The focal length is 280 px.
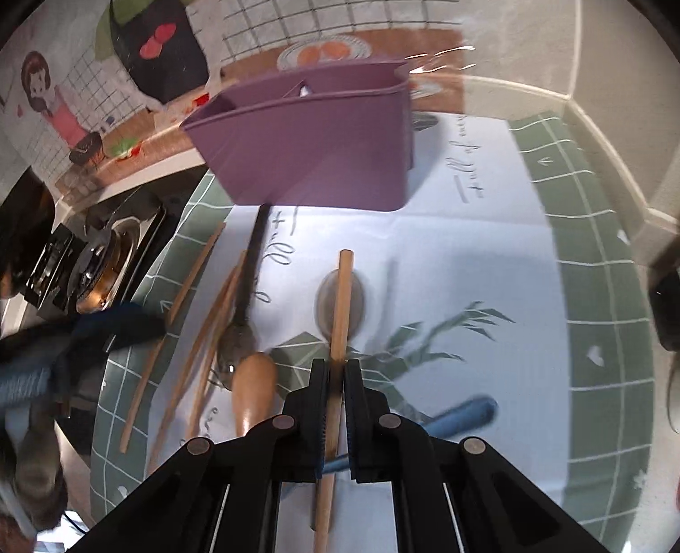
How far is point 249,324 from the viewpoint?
19.2 centimetres

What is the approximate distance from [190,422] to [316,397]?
0.433ft

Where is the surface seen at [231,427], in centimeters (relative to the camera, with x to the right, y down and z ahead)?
(-7.1, 9.7, 15.1)

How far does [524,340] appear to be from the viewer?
143 millimetres

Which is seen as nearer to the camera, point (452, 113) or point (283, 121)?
point (283, 121)

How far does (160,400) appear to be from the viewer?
0.169m

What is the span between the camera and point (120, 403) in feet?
0.553

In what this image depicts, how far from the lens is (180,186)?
1.065 feet

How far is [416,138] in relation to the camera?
0.263m

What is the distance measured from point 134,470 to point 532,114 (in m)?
0.553

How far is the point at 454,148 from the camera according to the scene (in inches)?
9.64

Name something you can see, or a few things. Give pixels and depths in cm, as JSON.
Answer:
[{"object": "printed cloth", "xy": [471, 269], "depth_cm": 17.6}, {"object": "purple holder", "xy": [308, 151], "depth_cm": 18.9}, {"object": "wooden spoon", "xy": [253, 385], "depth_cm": 15.2}]

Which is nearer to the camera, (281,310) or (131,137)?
(281,310)

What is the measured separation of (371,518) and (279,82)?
33.2 centimetres

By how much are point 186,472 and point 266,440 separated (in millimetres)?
26

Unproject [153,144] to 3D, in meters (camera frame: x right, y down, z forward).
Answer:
(-0.345, -0.254, 0.388)

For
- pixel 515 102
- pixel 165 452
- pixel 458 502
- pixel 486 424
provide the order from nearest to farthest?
pixel 458 502 → pixel 486 424 → pixel 165 452 → pixel 515 102

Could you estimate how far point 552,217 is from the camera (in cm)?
17.9
